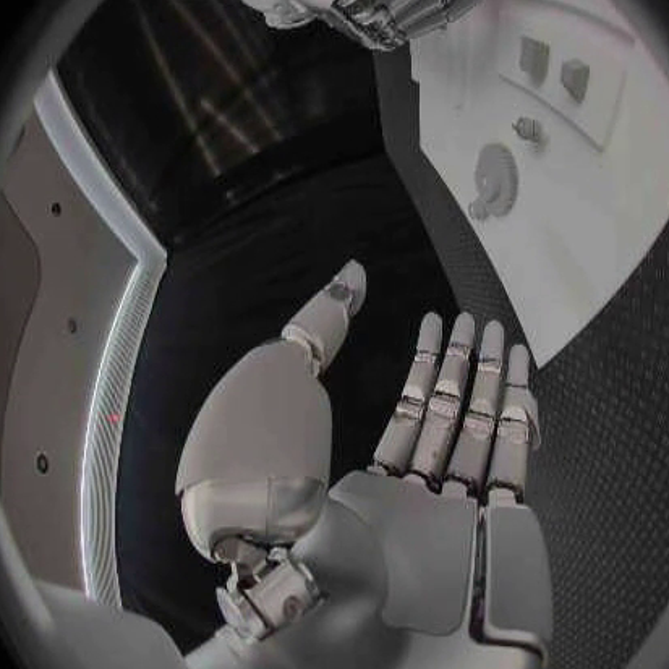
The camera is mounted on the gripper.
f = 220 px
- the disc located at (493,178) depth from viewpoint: 0.16 m
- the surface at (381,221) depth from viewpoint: 1.16 m
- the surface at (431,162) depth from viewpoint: 0.34 m
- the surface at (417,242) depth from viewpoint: 1.01 m
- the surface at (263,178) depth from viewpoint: 1.54 m
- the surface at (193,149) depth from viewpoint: 1.24 m
